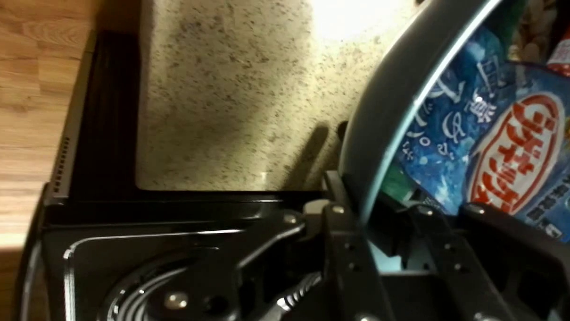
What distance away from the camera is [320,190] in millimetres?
147

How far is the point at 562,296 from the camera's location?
9.3 cm

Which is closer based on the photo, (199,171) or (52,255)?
(52,255)

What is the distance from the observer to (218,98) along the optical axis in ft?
1.40

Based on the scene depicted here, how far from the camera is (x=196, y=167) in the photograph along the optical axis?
46.6 centimetres

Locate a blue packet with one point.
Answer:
[515, 156]

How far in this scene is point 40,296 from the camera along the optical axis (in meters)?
0.46

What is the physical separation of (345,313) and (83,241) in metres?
0.40

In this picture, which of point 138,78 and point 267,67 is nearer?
point 267,67

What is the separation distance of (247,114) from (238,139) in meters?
0.04

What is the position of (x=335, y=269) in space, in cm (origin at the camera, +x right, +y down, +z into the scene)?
(1.3, 2.8, 8.9)

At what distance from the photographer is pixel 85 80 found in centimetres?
72.6

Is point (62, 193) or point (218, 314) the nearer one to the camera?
point (218, 314)

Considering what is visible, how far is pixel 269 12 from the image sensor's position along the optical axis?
39.7cm

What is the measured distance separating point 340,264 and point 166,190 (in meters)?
0.41

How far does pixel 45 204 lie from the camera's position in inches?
15.55

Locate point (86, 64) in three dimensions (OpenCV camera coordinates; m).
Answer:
(-0.464, -0.224, 0.813)

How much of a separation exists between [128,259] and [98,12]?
3.123 ft
